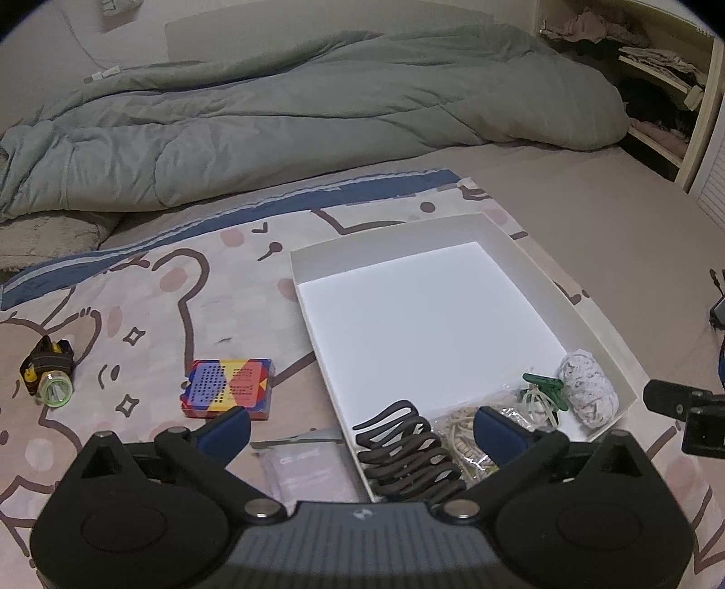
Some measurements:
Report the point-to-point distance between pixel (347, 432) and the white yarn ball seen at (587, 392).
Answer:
231 mm.
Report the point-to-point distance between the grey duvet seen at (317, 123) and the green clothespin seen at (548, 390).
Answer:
612 mm.
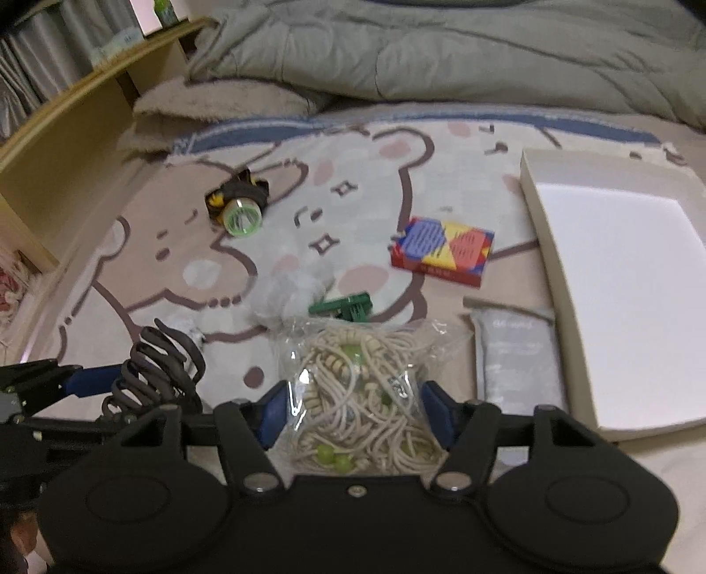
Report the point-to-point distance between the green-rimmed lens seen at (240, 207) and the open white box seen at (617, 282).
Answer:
443 mm.
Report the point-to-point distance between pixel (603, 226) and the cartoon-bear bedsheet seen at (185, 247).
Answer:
537 mm.
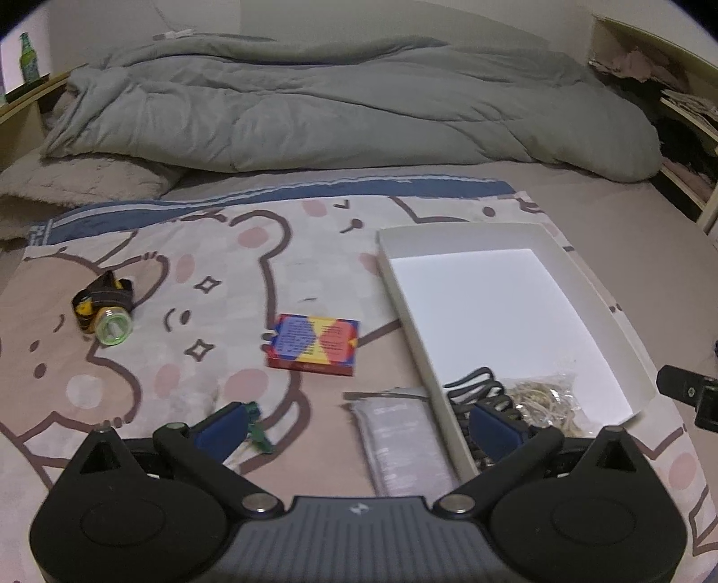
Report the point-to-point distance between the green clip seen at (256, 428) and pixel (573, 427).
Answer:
309 mm.
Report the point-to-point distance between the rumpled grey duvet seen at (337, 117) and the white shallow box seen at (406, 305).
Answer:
484 mm.
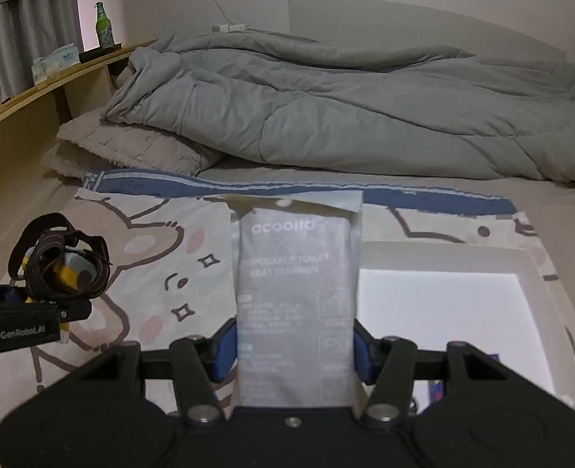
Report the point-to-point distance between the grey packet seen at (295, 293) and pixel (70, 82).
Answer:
1245 mm.
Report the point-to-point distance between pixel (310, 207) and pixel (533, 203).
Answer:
693 mm.
